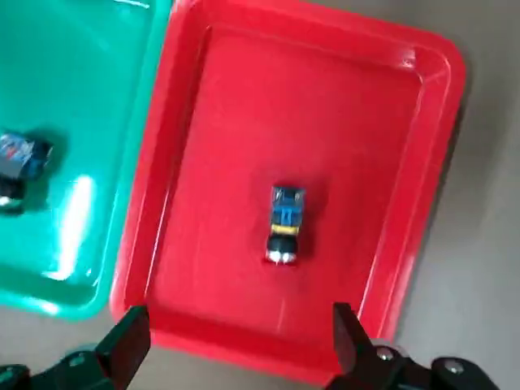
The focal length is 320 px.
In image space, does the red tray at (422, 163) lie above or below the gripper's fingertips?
Above.
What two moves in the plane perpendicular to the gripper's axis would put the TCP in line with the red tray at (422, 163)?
Right 15.2 centimetres / up 6.9 centimetres.
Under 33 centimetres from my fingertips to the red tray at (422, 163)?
Yes.
